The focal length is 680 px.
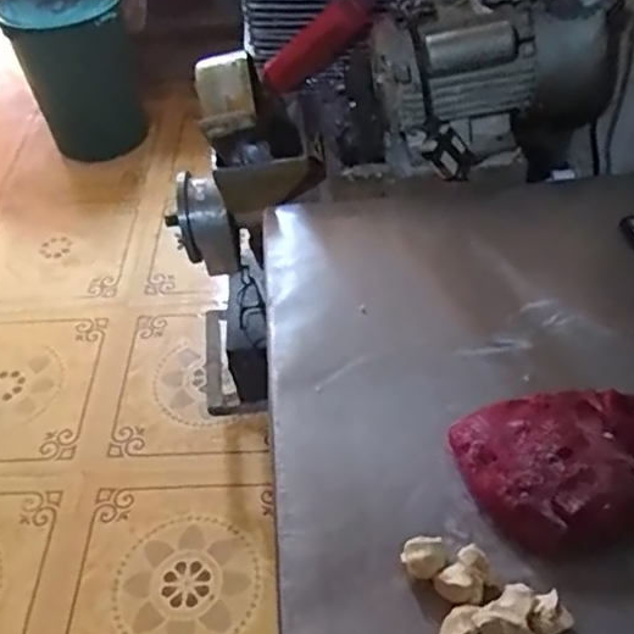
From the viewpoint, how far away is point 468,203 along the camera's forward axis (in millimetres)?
1134

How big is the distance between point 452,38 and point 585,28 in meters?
0.20

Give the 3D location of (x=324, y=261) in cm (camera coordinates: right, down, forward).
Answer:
(1.2, -7.9, 98.6)

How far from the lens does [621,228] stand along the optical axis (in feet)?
3.32

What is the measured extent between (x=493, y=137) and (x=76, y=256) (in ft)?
4.93

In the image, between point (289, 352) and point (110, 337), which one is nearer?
point (289, 352)

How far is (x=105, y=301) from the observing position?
2.09 m

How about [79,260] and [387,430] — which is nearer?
[387,430]

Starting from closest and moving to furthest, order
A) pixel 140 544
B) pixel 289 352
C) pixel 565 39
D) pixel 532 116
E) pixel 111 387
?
pixel 289 352
pixel 565 39
pixel 532 116
pixel 140 544
pixel 111 387

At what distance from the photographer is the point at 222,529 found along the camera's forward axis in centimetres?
156.7

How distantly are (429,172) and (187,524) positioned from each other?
989 millimetres

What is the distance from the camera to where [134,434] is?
1.76 m

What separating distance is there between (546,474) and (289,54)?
864mm

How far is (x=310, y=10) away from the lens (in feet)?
4.10

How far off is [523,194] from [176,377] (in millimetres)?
1102

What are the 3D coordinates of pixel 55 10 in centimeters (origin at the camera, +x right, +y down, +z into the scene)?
(-91.7, -107.2, 244.7)

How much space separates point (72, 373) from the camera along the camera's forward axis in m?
1.90

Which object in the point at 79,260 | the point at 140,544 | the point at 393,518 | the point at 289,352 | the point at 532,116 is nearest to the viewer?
the point at 393,518

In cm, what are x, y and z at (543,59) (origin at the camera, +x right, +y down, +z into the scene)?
(35.3, -40.1, 107.8)

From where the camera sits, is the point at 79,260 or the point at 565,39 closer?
the point at 565,39

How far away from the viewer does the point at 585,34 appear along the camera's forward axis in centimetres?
104.2

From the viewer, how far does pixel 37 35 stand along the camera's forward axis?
7.752 ft

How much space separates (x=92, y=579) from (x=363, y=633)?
106.6 centimetres
